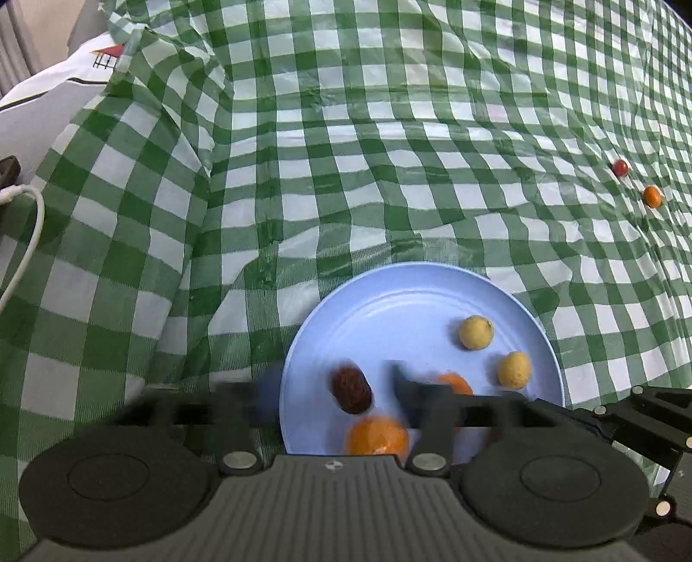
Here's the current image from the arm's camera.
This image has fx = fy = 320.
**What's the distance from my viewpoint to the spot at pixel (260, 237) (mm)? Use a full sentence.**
The depth of the spot at pixel (260, 237) is 273 mm.

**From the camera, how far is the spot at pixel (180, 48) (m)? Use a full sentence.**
Measured from the camera, the spot at pixel (180, 48) is 0.236 m away.

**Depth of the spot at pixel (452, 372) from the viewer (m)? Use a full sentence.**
The camera is separated from the spot at pixel (452, 372) by 0.196 m.

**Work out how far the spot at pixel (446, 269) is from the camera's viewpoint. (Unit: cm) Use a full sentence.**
The camera is separated from the spot at pixel (446, 269) by 23.6 cm.

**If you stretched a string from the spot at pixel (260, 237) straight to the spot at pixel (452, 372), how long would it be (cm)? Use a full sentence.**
As the crow flies, the spot at pixel (260, 237) to the spot at pixel (452, 372) is 18.9 cm.

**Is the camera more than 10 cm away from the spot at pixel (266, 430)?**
Yes

